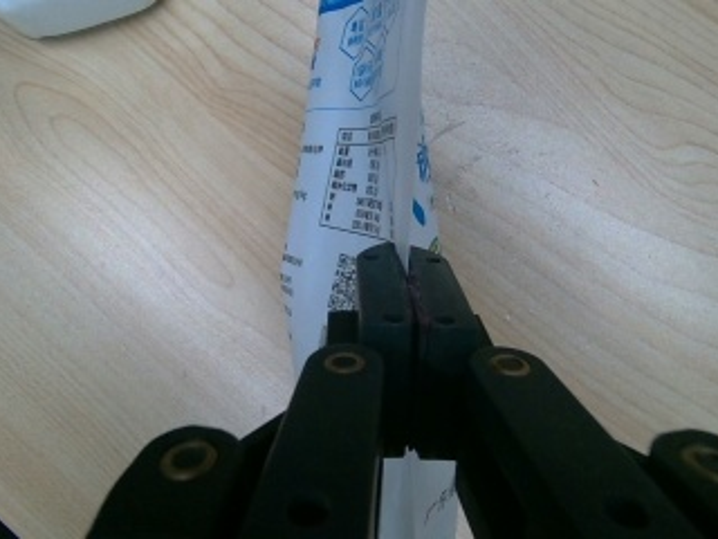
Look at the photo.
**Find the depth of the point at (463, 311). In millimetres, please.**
84 millimetres

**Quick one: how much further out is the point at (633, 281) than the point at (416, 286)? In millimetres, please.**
95 millimetres

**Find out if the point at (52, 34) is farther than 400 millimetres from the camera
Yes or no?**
no

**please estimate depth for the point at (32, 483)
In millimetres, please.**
196 millimetres

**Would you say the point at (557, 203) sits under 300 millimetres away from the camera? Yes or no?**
yes

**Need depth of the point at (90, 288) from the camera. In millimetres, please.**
198 millimetres

